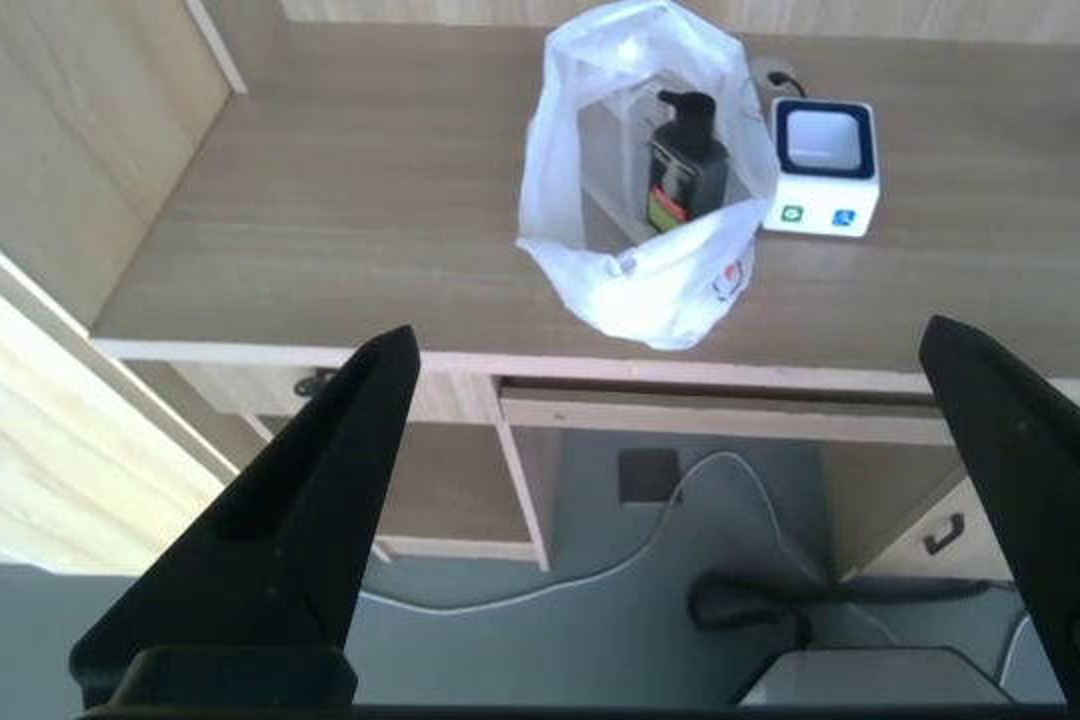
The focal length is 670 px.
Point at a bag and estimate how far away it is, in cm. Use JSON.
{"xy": [649, 287], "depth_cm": 44.0}
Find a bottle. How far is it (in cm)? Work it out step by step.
Pixel: (689, 153)
Edges: (651, 159), (727, 165)
Size in the image = √((727 - 651)² + (165 - 159)²) = 76 px
Physical size ≈ 6.2 cm
Depth = focal length · physical size / size in the image = 670 · 6.2 / 76 = 54.7 cm
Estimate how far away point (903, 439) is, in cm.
63.1
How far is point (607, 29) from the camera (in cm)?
58.4
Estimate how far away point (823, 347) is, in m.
0.530
